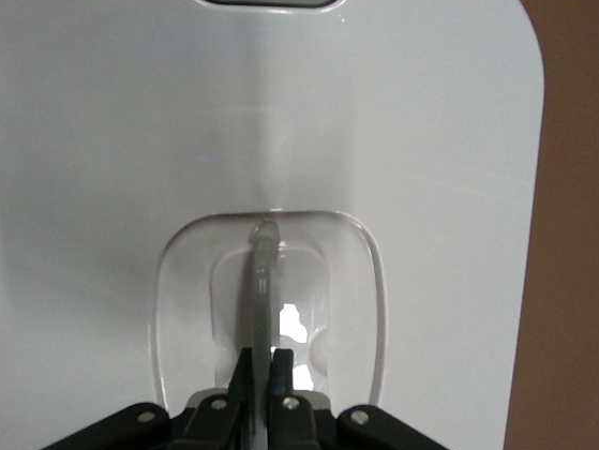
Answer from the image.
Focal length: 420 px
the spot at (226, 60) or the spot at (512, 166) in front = spot at (226, 60)
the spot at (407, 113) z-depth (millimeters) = 169
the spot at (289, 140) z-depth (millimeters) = 163
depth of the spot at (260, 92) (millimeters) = 157
